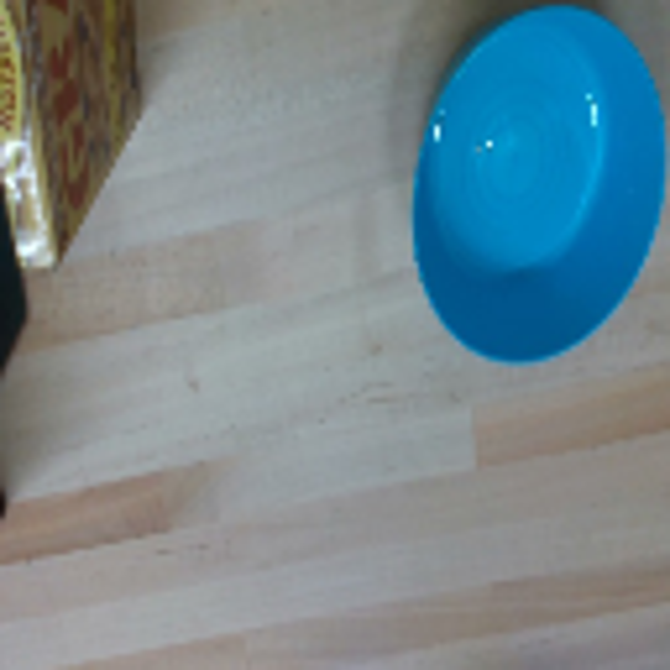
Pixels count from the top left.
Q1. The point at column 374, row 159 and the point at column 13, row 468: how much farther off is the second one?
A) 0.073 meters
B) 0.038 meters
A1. A

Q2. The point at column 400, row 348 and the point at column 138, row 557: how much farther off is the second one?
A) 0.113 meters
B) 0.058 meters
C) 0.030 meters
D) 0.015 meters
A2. B

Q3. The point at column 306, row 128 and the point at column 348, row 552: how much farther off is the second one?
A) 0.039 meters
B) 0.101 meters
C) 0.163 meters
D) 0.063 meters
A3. B

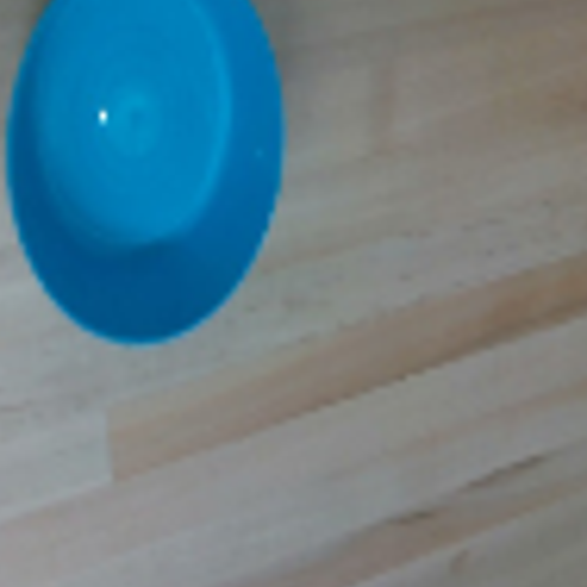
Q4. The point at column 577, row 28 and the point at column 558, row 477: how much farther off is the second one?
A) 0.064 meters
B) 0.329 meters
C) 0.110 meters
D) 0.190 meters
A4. C

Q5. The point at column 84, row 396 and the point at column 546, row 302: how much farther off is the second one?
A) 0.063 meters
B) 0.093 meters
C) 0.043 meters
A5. B

